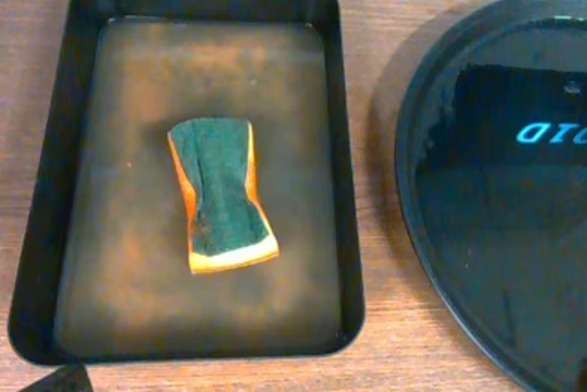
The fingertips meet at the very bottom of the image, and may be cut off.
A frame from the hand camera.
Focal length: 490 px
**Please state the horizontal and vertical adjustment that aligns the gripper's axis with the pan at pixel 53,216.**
Left: 0.171 m / down: 0.056 m.

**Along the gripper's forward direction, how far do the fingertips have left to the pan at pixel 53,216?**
0.191 m.

